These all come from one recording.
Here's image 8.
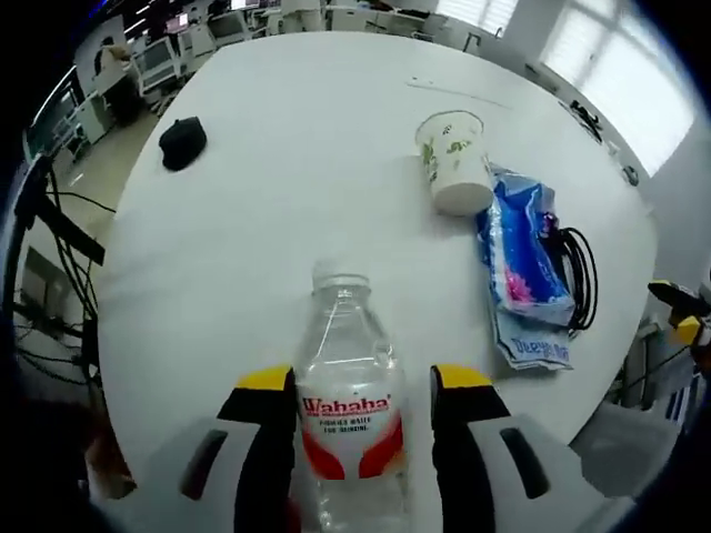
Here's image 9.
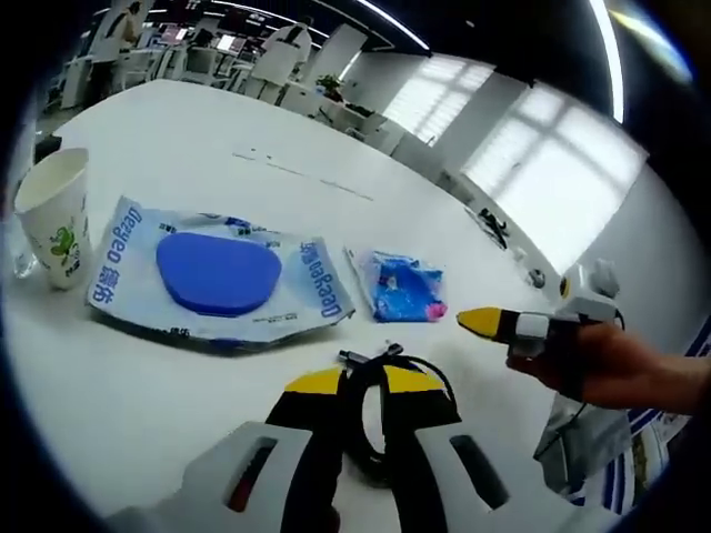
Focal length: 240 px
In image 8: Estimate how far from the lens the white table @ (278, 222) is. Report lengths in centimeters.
17.8
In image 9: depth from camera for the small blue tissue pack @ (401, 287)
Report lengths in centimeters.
29.6
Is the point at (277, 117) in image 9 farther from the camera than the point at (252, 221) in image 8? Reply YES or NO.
YES
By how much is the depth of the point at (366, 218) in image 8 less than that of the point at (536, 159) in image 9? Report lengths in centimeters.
171.3
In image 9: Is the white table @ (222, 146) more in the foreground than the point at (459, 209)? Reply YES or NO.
YES
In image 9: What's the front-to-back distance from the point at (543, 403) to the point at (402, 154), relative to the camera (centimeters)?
143.2
